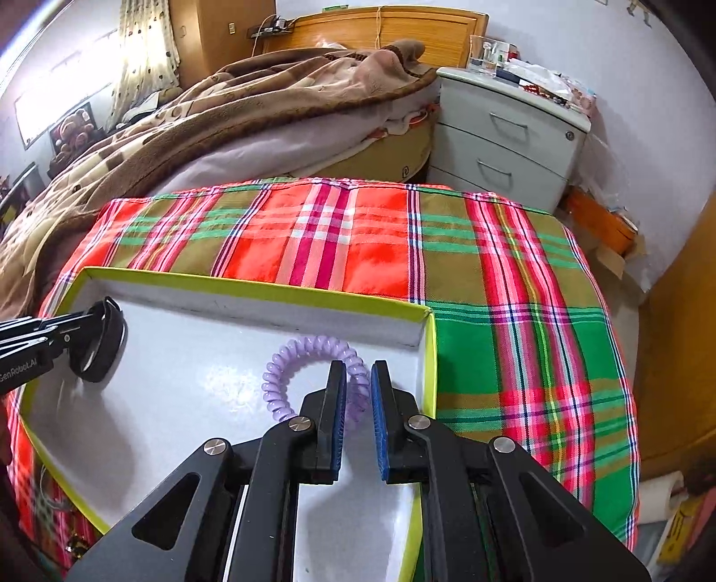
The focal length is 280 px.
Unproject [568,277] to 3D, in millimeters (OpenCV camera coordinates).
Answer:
(169, -19, 171)

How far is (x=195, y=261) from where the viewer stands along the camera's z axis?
0.587ft

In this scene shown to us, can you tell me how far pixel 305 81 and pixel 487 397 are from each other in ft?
3.165

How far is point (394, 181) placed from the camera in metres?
0.688

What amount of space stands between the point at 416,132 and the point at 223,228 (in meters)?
0.649

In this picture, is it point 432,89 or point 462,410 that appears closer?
point 462,410

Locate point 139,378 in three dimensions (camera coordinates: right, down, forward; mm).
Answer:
(-135, 49, 127)

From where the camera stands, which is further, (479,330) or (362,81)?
(362,81)

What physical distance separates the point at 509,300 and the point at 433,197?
11.3cm

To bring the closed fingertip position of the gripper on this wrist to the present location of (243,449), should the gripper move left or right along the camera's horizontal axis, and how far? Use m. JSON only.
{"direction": "left", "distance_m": 0.034}

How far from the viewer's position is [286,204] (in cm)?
21.4

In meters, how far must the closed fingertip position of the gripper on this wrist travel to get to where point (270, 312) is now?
0.058

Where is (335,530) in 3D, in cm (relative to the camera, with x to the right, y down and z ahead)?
(-0.9, 10.1, 9.0)

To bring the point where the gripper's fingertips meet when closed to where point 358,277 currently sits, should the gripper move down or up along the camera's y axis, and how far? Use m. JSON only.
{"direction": "up", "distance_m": 0.051}

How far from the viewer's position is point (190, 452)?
10.7 cm

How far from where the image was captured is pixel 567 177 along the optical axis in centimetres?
46.5

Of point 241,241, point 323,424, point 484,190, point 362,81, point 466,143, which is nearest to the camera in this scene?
point 323,424

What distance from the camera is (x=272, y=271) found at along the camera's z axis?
0.171m

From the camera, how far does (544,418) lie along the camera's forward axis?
0.114 m

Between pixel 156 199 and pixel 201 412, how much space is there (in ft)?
0.852

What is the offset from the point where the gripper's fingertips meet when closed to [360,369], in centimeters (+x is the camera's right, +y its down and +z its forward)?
(0.1, -0.3, 0.3)

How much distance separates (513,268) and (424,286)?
0.235 ft

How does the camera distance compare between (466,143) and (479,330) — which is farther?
(466,143)

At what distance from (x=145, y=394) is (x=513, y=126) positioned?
77.2 centimetres

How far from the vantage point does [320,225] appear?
196mm

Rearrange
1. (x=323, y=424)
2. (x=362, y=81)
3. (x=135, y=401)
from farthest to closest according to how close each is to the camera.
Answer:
1. (x=362, y=81)
2. (x=135, y=401)
3. (x=323, y=424)

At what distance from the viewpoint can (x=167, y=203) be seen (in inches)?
9.32
